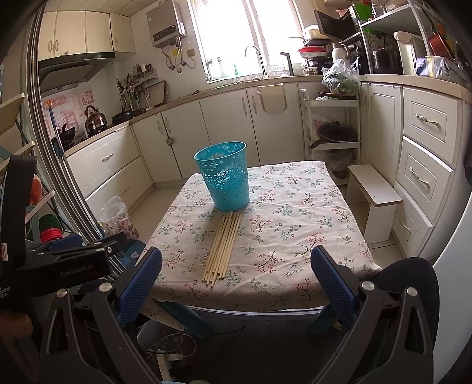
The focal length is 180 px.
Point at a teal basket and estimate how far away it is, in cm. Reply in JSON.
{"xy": [221, 163], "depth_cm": 40.7}
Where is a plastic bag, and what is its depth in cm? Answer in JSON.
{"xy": [341, 78], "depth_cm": 74.8}
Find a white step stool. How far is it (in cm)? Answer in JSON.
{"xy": [366, 182], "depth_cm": 73.3}
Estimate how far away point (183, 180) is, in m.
1.709
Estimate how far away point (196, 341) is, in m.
0.536
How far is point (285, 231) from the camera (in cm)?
38.4
